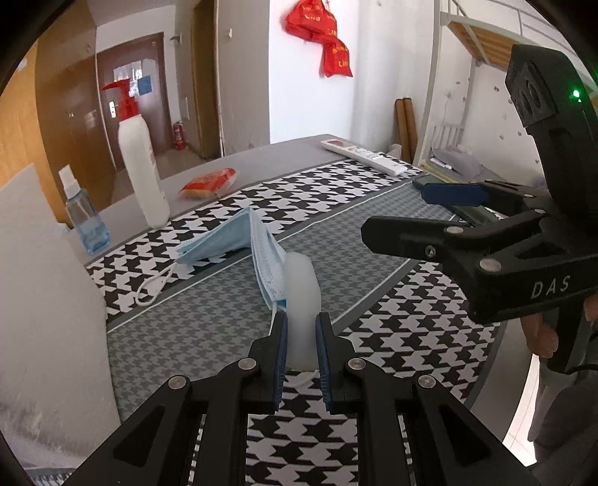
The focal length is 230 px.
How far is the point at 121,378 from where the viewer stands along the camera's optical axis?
0.125m

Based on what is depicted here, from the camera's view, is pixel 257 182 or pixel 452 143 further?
pixel 452 143

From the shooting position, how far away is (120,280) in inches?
7.67

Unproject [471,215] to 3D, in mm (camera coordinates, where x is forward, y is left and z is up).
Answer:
(284, -267, 71)

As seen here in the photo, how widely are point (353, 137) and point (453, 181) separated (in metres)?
0.891

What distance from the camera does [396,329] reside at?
0.169m

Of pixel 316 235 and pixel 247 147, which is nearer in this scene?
pixel 316 235

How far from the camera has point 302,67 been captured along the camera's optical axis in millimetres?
1013

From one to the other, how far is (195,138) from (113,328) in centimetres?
300.9

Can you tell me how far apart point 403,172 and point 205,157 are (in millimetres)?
2656

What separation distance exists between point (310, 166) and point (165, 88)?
3.583 metres

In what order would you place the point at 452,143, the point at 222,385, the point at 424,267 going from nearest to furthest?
the point at 222,385 → the point at 424,267 → the point at 452,143

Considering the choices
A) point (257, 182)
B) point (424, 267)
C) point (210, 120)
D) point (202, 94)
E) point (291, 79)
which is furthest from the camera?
point (210, 120)

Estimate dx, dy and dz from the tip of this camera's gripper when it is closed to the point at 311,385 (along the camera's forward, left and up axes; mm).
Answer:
(8, -7, -50)

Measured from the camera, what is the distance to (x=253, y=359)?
0.078 meters

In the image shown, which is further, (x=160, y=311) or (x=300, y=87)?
(x=300, y=87)

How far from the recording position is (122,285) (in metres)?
0.191

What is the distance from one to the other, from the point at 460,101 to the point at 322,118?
140.3cm

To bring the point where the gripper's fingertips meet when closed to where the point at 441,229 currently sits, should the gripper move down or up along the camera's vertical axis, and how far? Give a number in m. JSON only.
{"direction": "up", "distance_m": 0.047}

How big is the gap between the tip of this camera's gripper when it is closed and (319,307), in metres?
0.014

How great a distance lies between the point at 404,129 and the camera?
1.851m

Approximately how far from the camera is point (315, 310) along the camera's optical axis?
12.9 cm

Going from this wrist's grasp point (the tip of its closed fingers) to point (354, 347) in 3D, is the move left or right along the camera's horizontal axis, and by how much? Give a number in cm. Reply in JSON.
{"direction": "right", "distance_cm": 4.0}

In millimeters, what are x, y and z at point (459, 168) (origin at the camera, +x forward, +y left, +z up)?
(1156, -1041, 599)

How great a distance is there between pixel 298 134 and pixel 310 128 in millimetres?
103

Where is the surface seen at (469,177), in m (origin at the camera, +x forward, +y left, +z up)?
(1.126, -1.098, 0.541)

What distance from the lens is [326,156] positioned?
425 mm
